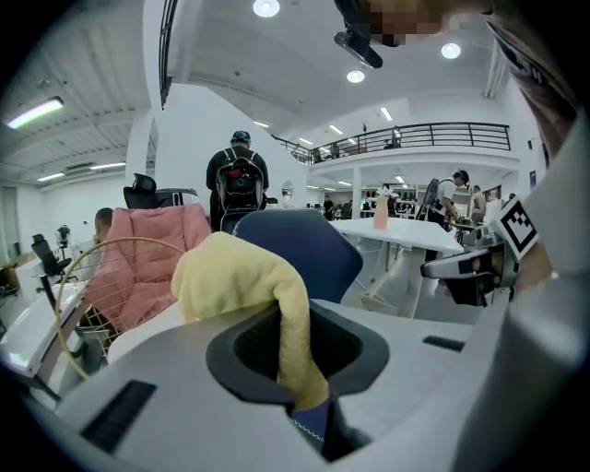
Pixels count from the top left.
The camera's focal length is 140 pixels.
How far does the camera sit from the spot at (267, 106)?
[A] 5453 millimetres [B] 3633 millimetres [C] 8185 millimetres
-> A
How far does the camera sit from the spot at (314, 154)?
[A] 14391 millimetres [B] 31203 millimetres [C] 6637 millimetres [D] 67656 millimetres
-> C
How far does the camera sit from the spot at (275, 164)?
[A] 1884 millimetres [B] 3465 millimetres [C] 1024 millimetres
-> B
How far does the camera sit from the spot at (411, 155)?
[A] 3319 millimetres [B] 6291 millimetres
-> A
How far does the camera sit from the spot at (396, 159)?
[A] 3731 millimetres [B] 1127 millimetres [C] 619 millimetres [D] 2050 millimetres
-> A
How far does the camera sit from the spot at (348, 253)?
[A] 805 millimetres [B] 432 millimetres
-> B
